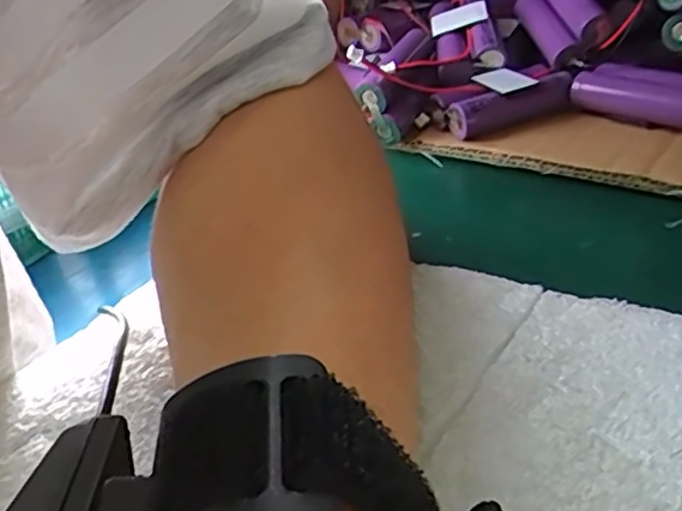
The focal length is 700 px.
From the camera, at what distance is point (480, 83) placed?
0.355 metres

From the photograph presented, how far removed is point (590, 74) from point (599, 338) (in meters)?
0.187

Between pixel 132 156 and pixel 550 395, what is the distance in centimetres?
14.3

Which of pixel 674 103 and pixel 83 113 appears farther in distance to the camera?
pixel 674 103

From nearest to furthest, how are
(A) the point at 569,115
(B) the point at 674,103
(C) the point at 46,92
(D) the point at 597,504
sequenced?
(D) the point at 597,504, (C) the point at 46,92, (B) the point at 674,103, (A) the point at 569,115

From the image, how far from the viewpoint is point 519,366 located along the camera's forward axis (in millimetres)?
200

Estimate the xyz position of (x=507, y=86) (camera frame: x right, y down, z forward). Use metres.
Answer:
(0.081, -0.082, 0.341)

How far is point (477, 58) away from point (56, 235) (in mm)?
234

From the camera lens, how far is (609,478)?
0.165 meters

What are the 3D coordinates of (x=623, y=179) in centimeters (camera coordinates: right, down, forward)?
(12.1, -3.3, 30.0)

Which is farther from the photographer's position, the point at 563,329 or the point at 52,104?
the point at 563,329

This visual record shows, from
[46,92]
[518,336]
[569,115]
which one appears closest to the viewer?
[46,92]

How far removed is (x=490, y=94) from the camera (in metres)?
0.340

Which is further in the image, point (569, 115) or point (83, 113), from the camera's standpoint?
point (569, 115)

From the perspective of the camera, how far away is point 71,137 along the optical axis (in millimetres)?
194

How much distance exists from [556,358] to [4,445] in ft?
0.510

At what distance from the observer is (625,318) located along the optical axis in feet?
0.704

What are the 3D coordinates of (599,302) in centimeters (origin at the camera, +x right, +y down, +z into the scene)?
(8.2, 1.5, 22.2)

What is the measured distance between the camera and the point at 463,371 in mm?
201

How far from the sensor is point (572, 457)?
0.562ft

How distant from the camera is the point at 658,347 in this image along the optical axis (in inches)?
7.85

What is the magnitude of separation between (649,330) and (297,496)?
0.147 meters

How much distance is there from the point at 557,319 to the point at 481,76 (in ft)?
0.602
